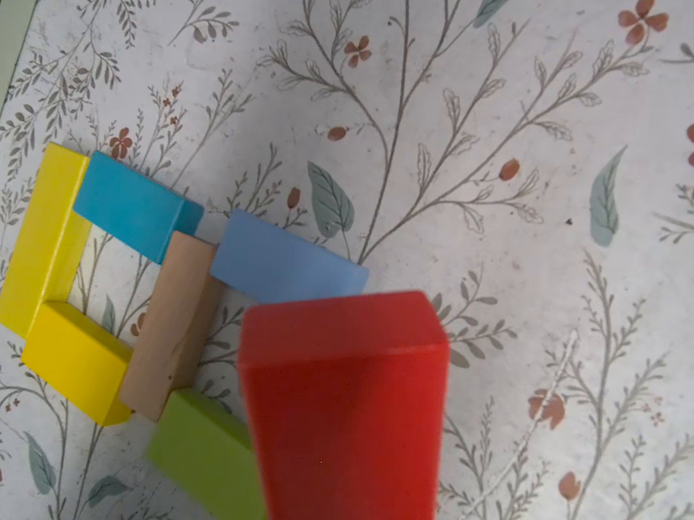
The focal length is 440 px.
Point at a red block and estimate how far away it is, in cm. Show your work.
Location: (341, 363)
Edges: (258, 462), (440, 443)
Size in pixels = sqrt((440 - 258)**2 + (462 - 443)**2) = 183 px
Actual size ~ 3.0 cm
Depth = focal length * actual size / size in pixels = 440 * 3.0 / 183 = 7.2 cm
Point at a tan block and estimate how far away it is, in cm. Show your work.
Location: (183, 300)
Edges: (145, 416), (204, 242)
Size in pixels = sqrt((204 - 145)**2 + (416 - 242)**2) = 184 px
Actual size ~ 7.4 cm
Depth = focal length * actual size / size in pixels = 440 * 7.4 / 184 = 17.7 cm
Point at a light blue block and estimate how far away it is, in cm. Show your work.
Location: (125, 204)
Edges: (119, 240), (151, 180)
Size in pixels = sqrt((151 - 119)**2 + (240 - 180)**2) = 68 px
Actual size ~ 2.9 cm
Depth = focal length * actual size / size in pixels = 440 * 2.9 / 68 = 18.8 cm
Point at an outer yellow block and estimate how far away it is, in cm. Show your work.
Location: (51, 243)
Edges: (21, 337), (79, 154)
Size in pixels = sqrt((79 - 21)**2 + (337 - 154)**2) = 192 px
Actual size ~ 8.7 cm
Depth = focal length * actual size / size in pixels = 440 * 8.7 / 192 = 19.9 cm
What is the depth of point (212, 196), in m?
0.20
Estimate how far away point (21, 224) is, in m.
0.24
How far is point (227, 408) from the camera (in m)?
0.19
